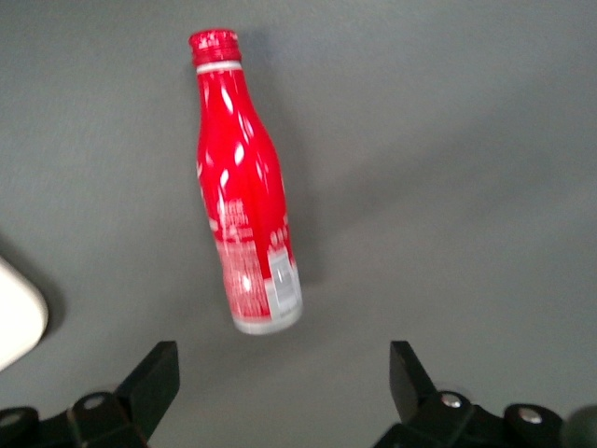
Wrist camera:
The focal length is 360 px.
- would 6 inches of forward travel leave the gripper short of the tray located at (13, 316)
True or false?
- false
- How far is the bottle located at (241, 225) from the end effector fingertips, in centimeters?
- 8.0 centimeters
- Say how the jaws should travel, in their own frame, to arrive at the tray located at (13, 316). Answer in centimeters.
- 19.2 centimeters to the left / 2.3 centimeters down / 8.9 centimeters forward
